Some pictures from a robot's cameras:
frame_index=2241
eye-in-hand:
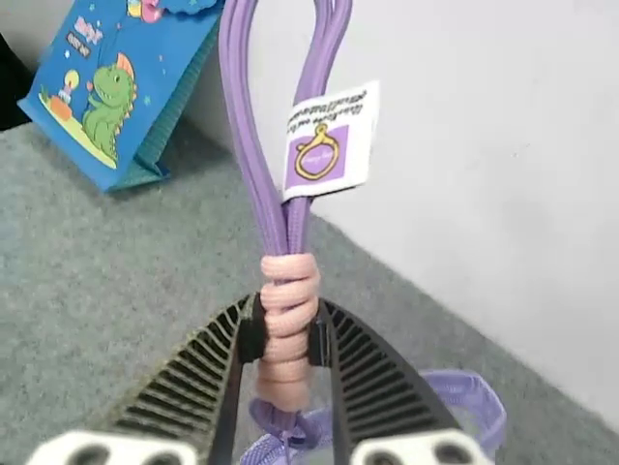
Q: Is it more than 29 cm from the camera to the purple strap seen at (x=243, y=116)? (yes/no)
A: no
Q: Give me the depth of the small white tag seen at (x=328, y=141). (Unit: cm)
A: 11.5
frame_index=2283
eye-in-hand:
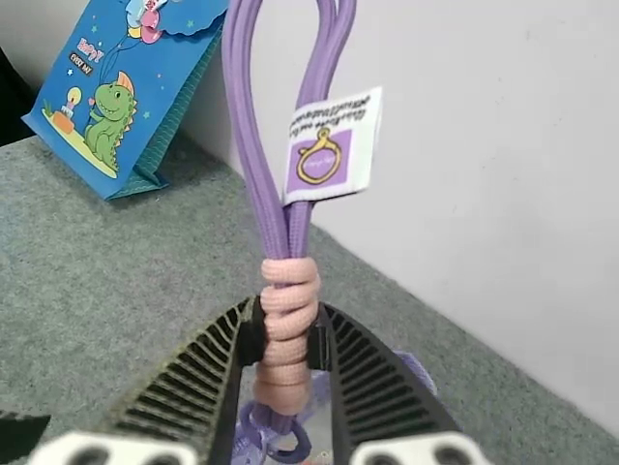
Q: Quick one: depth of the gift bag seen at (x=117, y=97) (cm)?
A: 52.1
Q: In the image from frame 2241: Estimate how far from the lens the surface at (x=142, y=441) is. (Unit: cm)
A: 7.2
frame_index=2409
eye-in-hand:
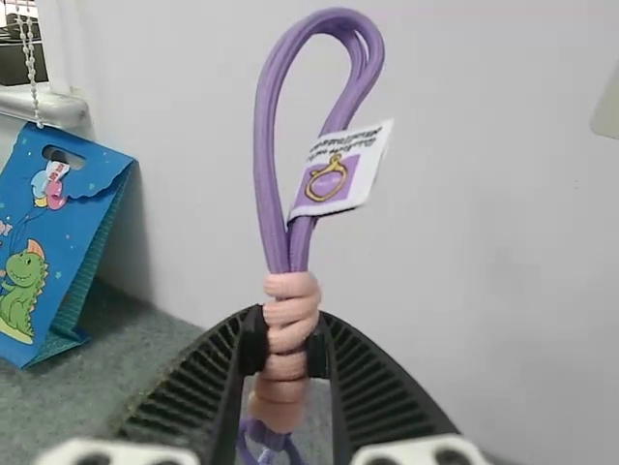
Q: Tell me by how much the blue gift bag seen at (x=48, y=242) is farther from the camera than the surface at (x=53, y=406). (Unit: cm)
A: 7.1
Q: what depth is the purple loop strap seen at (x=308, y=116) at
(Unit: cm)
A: 41.6
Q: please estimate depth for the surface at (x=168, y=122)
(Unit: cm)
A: 49.0
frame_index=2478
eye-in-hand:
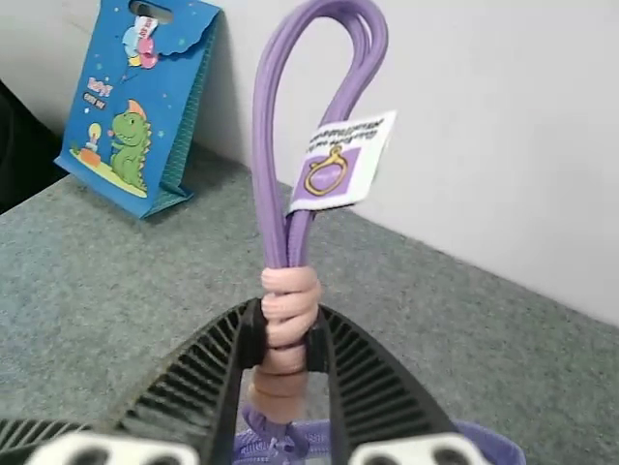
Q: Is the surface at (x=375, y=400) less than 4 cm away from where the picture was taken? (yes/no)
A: no
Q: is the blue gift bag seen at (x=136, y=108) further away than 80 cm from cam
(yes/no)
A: no
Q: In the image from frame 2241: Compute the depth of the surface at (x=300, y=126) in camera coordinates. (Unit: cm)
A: 12.1
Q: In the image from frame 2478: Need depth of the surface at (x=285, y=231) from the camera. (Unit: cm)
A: 12.3
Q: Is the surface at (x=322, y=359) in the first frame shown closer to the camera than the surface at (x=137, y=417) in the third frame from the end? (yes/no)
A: no
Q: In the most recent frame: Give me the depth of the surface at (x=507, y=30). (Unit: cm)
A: 34.5
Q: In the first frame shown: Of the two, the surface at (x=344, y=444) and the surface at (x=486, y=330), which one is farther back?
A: surface at (x=486, y=330)
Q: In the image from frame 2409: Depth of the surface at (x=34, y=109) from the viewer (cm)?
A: 55.9
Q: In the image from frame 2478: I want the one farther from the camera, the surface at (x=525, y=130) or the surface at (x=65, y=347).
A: surface at (x=65, y=347)
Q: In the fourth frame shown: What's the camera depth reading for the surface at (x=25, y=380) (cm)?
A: 41.6
